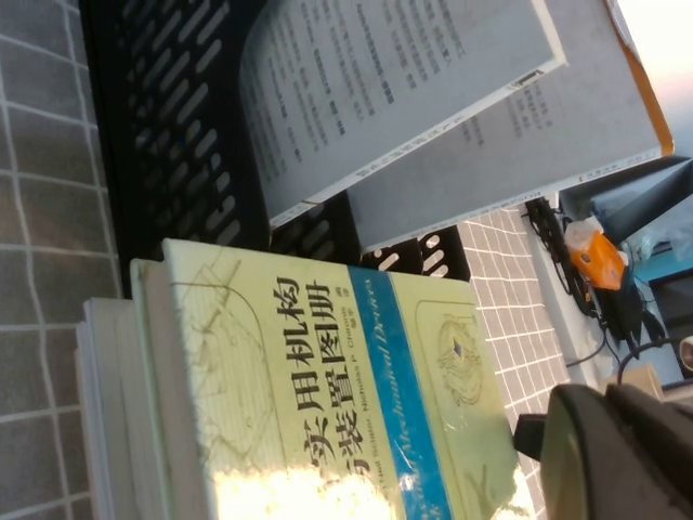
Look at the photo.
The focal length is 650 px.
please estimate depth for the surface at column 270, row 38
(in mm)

332

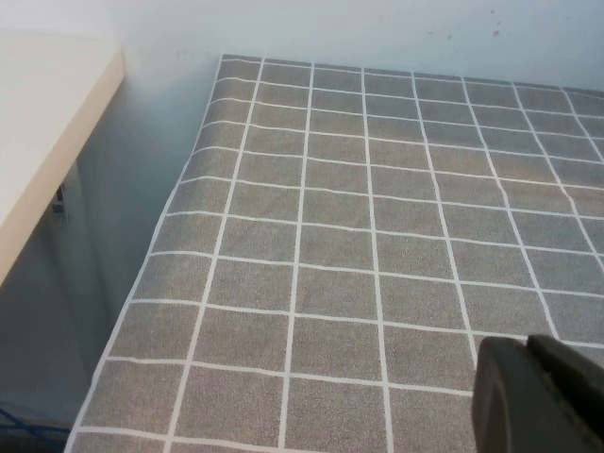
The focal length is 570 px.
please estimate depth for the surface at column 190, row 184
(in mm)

419

